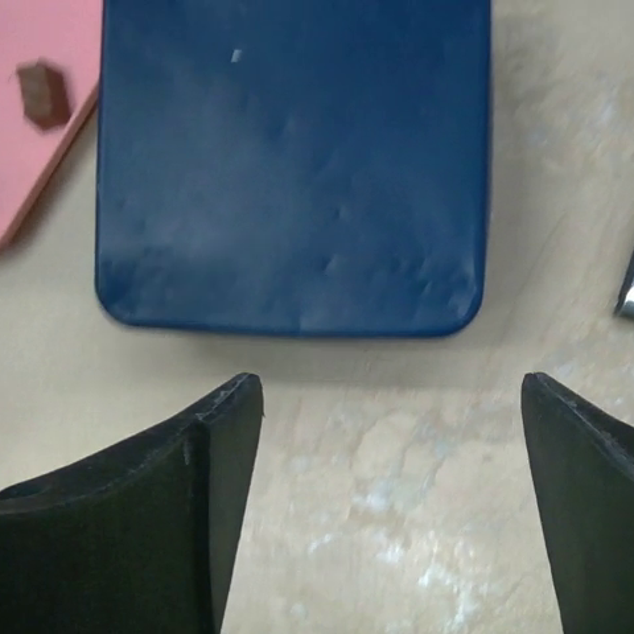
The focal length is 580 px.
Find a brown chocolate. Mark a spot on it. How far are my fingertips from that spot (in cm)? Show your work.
Where the fingertips would meet: pixel (391, 385), depth ≈ 15.0 cm
Brown chocolate: pixel (46, 105), depth ≈ 32.4 cm
Ahead = object depth - fingertip depth = 32.4 - 15.0 = 17.4 cm
Right of the fingertips ≈ -19.9 cm
Down from the fingertips ≈ -14.2 cm
Straight-line distance = √(ahead² + right² + down²) = √(17.4² + (-19.9)² + (-14.2)²) = 30.0 cm
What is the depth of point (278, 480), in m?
0.320
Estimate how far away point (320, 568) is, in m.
0.315
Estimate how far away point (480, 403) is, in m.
0.316
